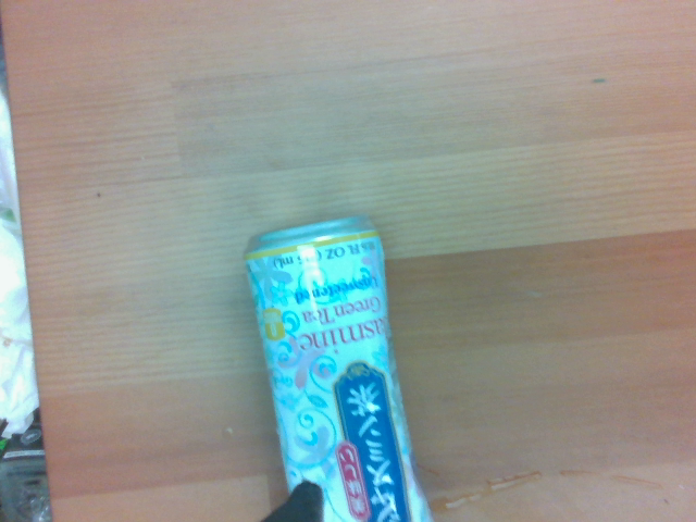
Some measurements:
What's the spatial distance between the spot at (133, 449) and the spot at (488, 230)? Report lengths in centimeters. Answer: 17
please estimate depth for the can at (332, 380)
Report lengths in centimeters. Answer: 23
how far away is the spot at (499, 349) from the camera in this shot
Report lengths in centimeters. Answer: 28
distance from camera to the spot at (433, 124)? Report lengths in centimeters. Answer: 27
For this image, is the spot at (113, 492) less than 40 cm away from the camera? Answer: yes
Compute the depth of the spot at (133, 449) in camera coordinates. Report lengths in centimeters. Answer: 27
